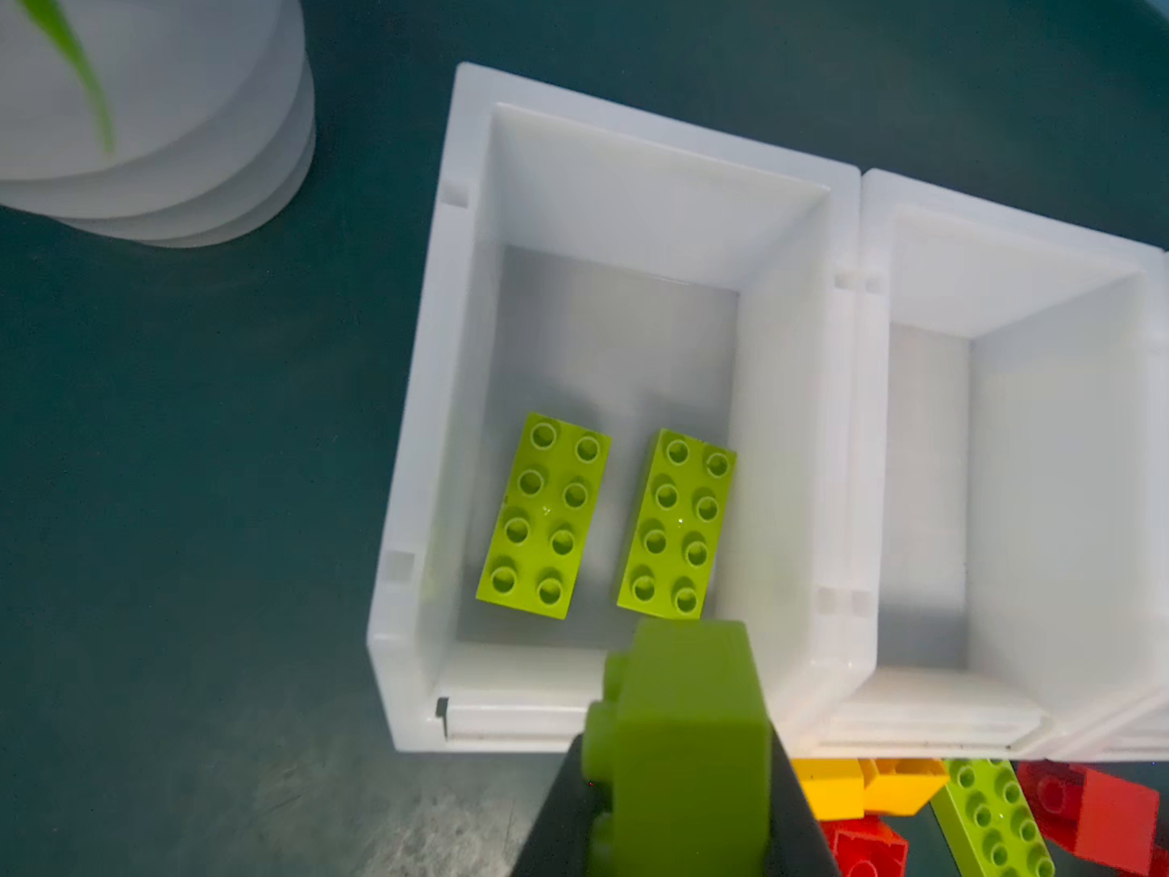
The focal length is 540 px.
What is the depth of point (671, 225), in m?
0.192
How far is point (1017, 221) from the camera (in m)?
0.181
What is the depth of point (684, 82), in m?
0.244
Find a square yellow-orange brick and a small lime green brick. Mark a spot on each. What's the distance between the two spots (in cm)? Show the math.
Square yellow-orange brick: pixel (899, 781), depth ≈ 20.3 cm
Small lime green brick: pixel (979, 804), depth ≈ 21.6 cm
Difference in the image plane ≈ 4.1 cm
Depth difference = 21.6 - 20.3 = 1.3 cm
Total distance = √(difference in the image plane² + depth difference²) = √(4.1² + 1.3²) = 4.3 cm
